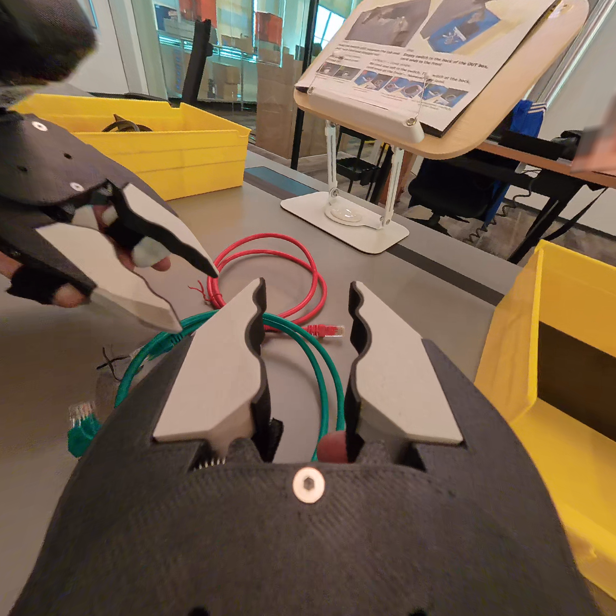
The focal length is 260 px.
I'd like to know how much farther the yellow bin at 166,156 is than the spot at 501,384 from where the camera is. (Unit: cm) 20.8 cm
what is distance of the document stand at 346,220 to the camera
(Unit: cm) 48.3 cm
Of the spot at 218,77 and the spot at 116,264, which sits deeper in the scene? the spot at 218,77
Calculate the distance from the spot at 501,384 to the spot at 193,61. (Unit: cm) 183.9 cm
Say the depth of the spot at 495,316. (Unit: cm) 33.7 cm
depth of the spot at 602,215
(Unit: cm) 313.2 cm
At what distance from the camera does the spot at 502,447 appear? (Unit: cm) 6.0 cm
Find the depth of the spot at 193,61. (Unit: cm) 129.2 cm
